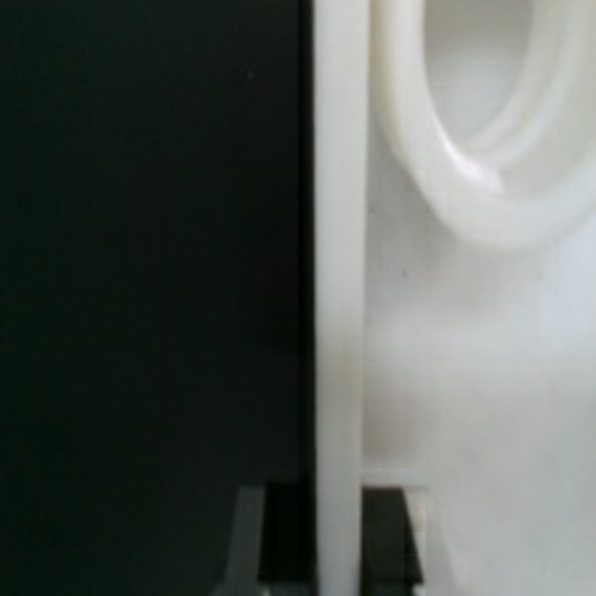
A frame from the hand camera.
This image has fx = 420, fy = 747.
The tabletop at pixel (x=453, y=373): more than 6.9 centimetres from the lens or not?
Yes
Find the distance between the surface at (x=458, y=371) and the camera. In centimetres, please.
8.9 centimetres
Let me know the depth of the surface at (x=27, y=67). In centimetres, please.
8.3 centimetres
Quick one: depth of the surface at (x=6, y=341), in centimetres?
9.4 centimetres
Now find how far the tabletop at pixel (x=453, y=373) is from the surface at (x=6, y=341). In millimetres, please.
98 millimetres
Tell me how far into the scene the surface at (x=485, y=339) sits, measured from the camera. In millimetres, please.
87 millimetres
